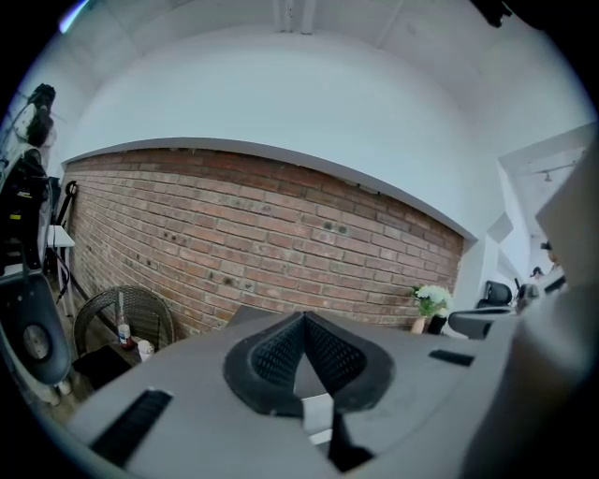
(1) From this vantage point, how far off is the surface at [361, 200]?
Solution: Approximately 64.6 centimeters.
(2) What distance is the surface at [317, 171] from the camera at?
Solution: 62.6 centimeters.
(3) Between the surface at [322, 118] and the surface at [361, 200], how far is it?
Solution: ~41.5 centimeters
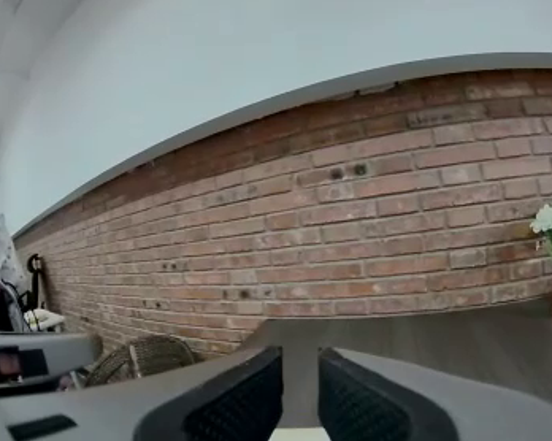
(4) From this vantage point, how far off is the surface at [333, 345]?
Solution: Approximately 54.0 centimeters.
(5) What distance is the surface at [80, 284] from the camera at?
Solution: 142.5 centimeters.
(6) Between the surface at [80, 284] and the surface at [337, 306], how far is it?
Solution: ~174.4 centimeters
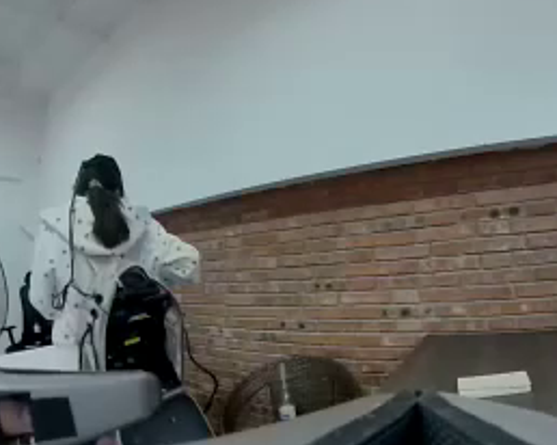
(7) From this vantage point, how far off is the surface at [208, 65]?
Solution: Approximately 178.5 centimeters.
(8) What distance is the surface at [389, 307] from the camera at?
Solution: 121.2 centimeters.
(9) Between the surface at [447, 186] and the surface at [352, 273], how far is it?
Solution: ~52.8 centimeters
